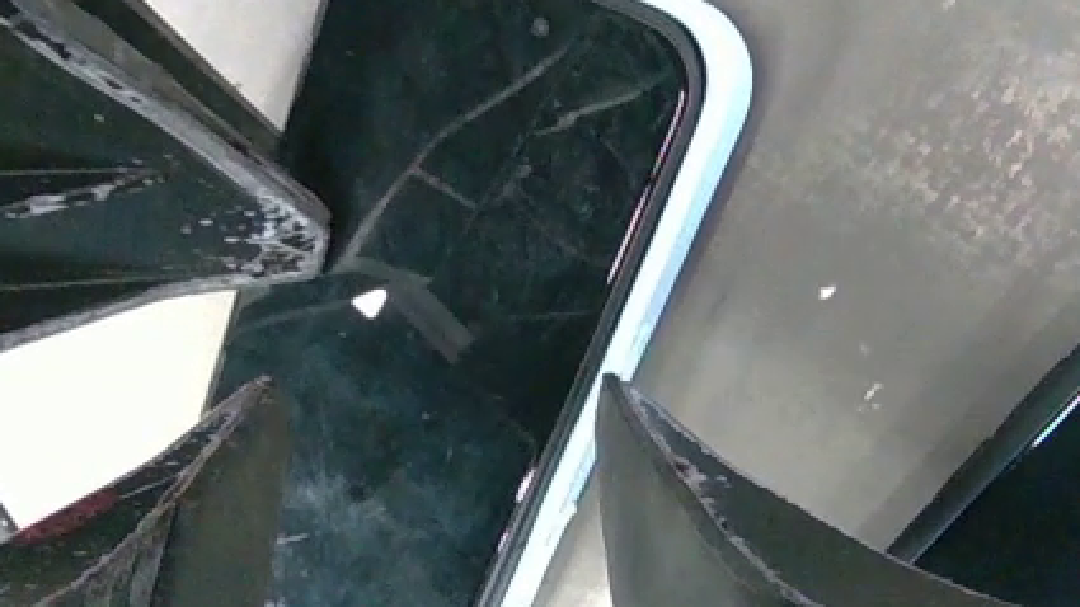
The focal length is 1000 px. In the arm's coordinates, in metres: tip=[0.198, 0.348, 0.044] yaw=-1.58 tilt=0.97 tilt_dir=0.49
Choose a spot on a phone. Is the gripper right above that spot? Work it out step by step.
Phone: at (445, 283)
Going straight down, the gripper lands at: (505, 385)
Error right in the picture ≈ -0.011 m
Error up in the picture ≈ 0.016 m
Picture right, in the arm's axes = (cos(yaw), sin(yaw)) = (cos(-1.58), sin(-1.58)) = (-0.009, -1.000)
Picture up, in the arm's axes = (-sin(yaw), cos(yaw)) = (1.000, -0.009)
Move = error right × picture right + error up × picture up = -0.011 × (-0.009, -1.000) + 0.016 × (1.000, -0.009) = (0.016, 0.011) m
New position = tip + move = (0.198, 0.348) + (0.016, 0.011) = (0.214, 0.359) m
Distance to move = √(0.016² + 0.011²) = 0.019 m
Lined up (within 0.02 m)? 0.019 < 0.02, so yes
